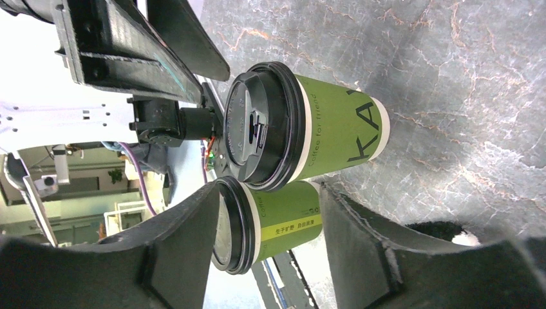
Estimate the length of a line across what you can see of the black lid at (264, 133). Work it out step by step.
Real span ≈ 8.5 cm
Edge pixels: (264, 62), (264, 190)
Span in pixels = 190 - 62 = 128 px
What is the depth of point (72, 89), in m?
0.429
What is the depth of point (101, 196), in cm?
524.9
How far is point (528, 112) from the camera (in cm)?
15.7
